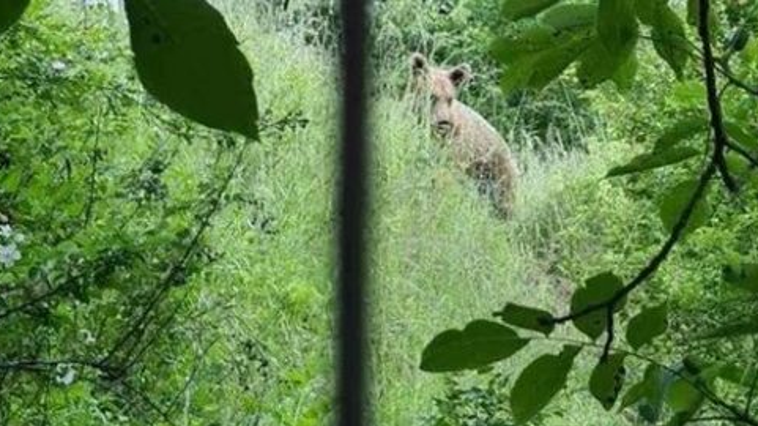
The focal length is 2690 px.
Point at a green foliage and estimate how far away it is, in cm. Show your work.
Pixel: (471, 347)
Edge pixels: (421, 358), (527, 340)
Span in the image = √((527 − 421)² + (358 − 340)²) = 108 px
Physical span ≈ 8.1 cm
Depth = focal length × physical span ÷ span in the image = 2690 × 8.1 ÷ 108 = 201.8 cm
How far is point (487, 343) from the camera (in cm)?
203.2
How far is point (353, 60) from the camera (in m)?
1.63
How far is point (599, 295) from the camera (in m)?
2.06
